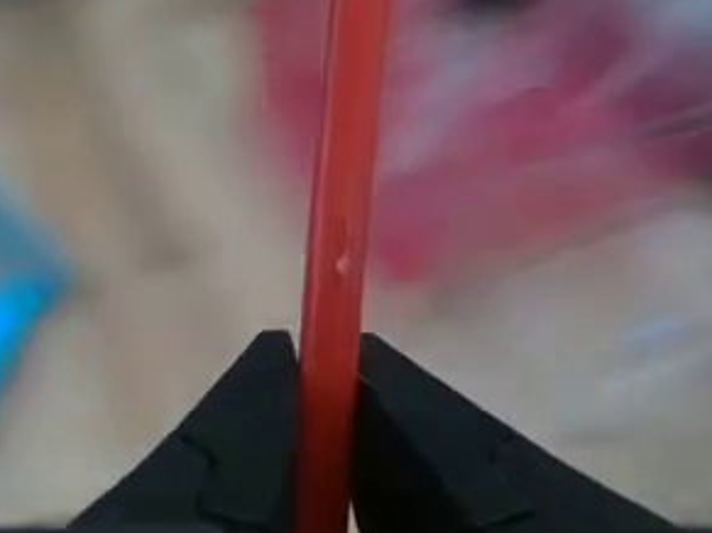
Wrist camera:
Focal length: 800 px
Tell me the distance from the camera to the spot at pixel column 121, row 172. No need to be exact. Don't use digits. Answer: forty-four centimetres
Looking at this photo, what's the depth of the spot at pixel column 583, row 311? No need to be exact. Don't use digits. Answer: forty-four centimetres
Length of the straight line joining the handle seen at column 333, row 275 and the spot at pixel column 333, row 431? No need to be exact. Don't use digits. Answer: two centimetres
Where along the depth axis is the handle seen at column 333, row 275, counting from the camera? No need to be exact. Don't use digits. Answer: ten centimetres
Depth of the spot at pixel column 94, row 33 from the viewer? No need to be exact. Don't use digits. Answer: fifty centimetres
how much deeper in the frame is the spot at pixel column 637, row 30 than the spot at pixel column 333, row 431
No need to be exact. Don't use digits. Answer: thirty-eight centimetres
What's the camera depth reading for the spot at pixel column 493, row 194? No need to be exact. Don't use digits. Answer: forty-six centimetres
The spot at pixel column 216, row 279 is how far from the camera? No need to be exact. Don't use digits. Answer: forty-one centimetres
